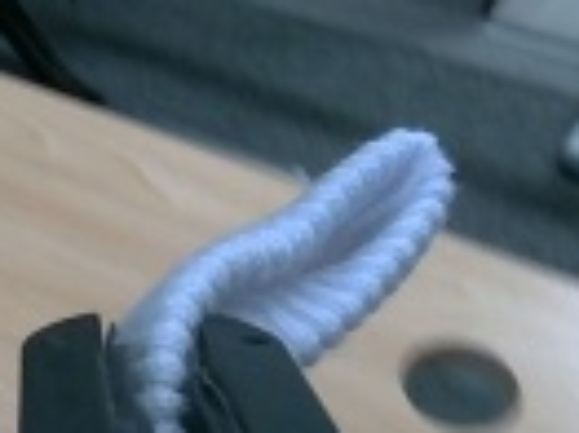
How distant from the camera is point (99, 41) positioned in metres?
1.694

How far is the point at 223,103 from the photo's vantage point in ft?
5.230

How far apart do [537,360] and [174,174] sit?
0.204 m

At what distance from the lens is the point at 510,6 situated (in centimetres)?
183.4

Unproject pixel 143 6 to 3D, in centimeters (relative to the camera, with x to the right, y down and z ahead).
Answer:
(-26.7, -37.8, 178.0)

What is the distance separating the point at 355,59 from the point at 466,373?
129.2cm

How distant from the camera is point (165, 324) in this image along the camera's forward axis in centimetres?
10.3

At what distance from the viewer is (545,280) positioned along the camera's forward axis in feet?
1.621

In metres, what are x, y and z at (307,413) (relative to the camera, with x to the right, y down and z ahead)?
(0.001, 0.017, 0.086)

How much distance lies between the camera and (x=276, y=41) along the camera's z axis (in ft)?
5.643

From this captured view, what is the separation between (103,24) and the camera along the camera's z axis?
1730 millimetres

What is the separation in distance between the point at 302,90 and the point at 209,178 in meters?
1.119

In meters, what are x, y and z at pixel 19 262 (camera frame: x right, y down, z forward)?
(-0.135, 0.022, 0.472)

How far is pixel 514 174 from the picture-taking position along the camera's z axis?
1.523 meters

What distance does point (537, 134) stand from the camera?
1.592 m
